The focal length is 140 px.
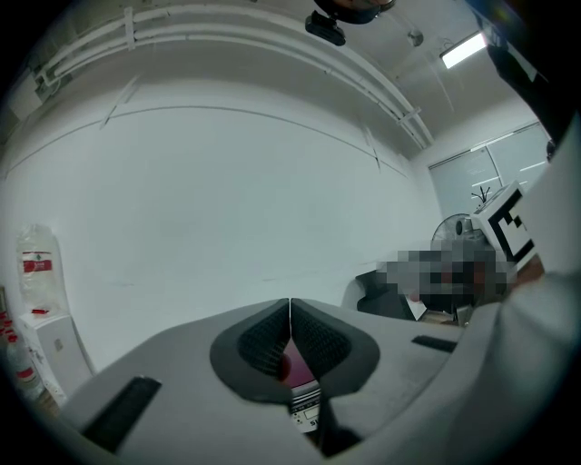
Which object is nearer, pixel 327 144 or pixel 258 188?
pixel 258 188

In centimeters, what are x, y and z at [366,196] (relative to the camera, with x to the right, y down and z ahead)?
(67.7, -30.9, 109.1)

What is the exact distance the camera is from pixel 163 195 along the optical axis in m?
0.530

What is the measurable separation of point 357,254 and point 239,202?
2.811 feet

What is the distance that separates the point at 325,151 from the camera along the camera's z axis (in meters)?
0.992

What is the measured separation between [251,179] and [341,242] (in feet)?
2.266

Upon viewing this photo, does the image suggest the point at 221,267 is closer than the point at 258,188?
Yes

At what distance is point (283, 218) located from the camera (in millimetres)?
759

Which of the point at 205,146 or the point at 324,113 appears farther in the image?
the point at 324,113

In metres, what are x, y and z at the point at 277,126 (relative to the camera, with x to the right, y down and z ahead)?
(-0.085, -0.768, 0.855)

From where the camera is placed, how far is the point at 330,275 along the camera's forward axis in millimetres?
813

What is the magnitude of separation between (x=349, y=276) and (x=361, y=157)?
1.154 meters

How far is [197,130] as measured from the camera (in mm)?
631

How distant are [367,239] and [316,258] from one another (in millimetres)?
513

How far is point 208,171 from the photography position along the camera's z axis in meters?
0.636

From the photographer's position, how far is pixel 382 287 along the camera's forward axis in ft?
2.651

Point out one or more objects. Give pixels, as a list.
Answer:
- cooker [301, 367]

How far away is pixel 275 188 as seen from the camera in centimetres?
77.1
